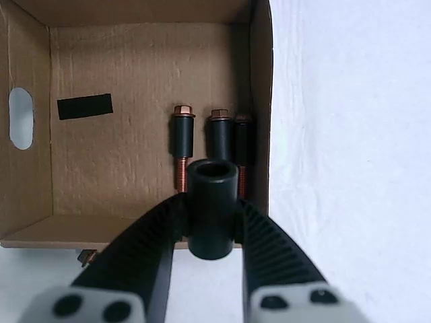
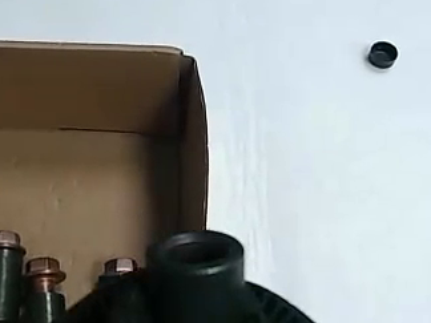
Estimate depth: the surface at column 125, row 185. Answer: Estimated at 30.2 cm.
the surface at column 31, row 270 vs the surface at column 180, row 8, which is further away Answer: I'd go with the surface at column 180, row 8.
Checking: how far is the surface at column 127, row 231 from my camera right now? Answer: Depth: 28.9 cm.
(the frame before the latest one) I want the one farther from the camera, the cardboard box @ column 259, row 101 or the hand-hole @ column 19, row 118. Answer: The farther one is the hand-hole.
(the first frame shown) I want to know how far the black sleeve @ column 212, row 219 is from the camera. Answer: Maybe 12.4 cm.
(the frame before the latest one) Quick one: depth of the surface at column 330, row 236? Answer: Roughly 26.4 cm.
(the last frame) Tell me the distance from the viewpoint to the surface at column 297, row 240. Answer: It's about 29.3 cm away.
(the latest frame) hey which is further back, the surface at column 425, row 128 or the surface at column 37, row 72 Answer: The surface at column 425, row 128.
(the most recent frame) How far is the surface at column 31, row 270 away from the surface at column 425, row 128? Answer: Looks like 21.6 cm.
